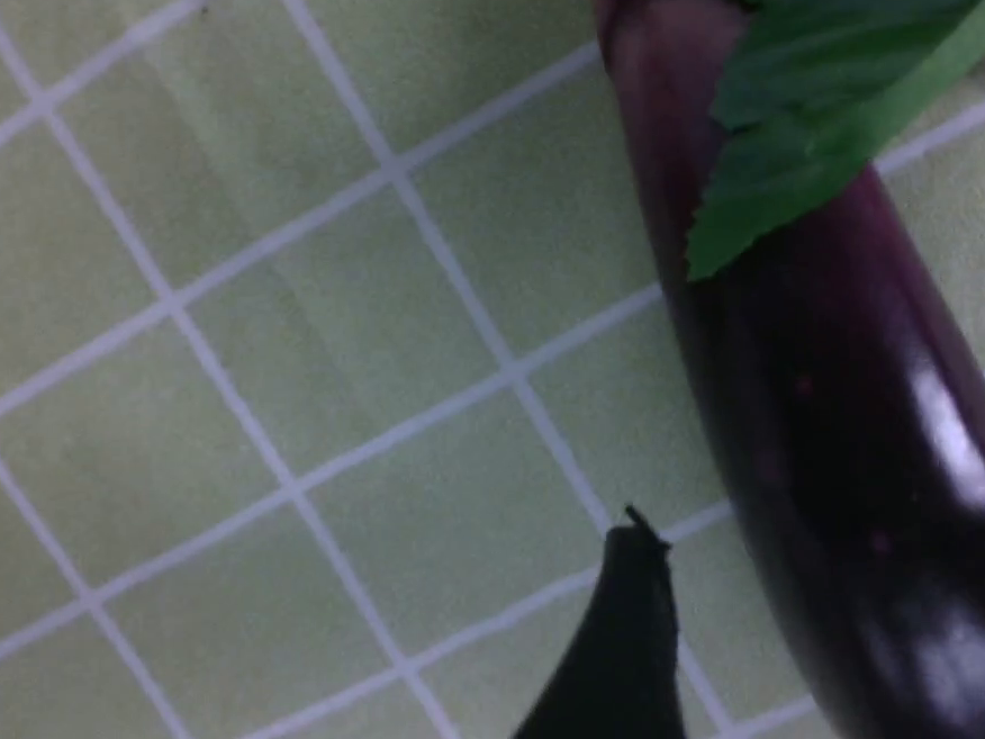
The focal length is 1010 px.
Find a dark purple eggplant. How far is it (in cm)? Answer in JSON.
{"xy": [903, 543], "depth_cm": 12.7}
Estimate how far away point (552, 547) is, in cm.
18.4
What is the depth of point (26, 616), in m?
0.19
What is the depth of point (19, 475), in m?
0.19
